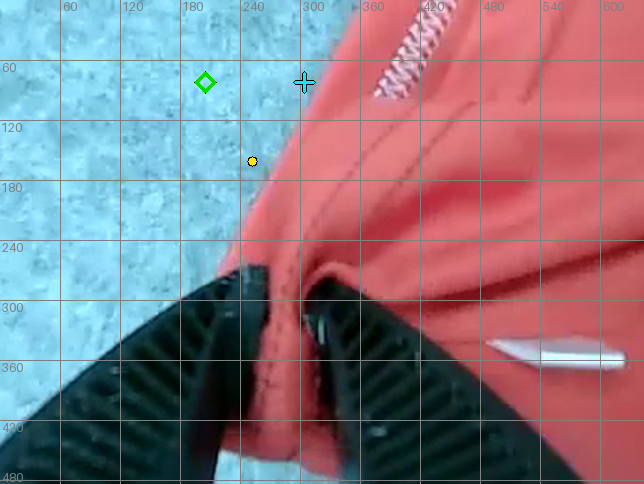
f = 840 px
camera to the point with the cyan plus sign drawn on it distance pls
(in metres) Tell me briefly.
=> Its depth is about 0.165 m.
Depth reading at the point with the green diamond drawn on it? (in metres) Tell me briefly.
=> 0.164 m.
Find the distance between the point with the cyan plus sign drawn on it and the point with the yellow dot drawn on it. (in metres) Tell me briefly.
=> Looks like 0.019 m.
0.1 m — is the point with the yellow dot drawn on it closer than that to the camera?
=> No
